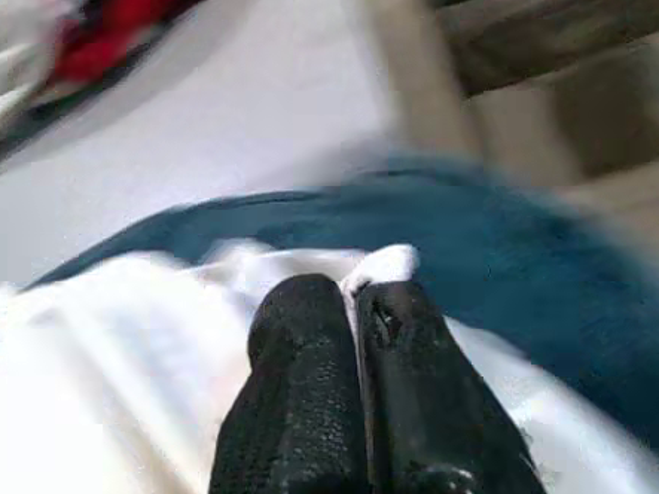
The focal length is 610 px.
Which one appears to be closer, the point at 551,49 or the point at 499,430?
the point at 499,430

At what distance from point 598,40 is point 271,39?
70.1cm

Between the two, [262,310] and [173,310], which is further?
[173,310]

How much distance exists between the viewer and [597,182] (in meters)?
1.106

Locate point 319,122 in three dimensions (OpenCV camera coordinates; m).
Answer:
(-0.006, -0.066, 0.321)

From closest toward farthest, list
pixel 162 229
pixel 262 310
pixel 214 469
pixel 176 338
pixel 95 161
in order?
pixel 214 469 < pixel 262 310 < pixel 176 338 < pixel 162 229 < pixel 95 161

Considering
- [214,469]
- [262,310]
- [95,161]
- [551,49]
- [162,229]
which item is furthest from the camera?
[551,49]

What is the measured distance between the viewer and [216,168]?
332mm

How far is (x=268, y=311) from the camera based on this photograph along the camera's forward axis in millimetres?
83

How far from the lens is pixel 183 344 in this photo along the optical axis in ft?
0.359

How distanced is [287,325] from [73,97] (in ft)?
1.576

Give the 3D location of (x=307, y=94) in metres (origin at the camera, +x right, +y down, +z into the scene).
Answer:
(-0.013, -0.087, 0.344)

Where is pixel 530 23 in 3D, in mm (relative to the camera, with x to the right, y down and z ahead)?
(297, -331, 903)

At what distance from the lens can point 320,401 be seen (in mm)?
64

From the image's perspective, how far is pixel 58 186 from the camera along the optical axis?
39.8 centimetres

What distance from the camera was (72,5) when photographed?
42.8 cm

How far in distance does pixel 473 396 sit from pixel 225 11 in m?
0.466

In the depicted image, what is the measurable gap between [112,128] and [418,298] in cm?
38.7

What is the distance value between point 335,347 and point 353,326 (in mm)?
15

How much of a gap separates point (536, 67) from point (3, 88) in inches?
30.31

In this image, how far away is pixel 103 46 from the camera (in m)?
0.455

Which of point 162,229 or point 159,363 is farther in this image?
point 162,229

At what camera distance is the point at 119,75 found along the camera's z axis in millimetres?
478
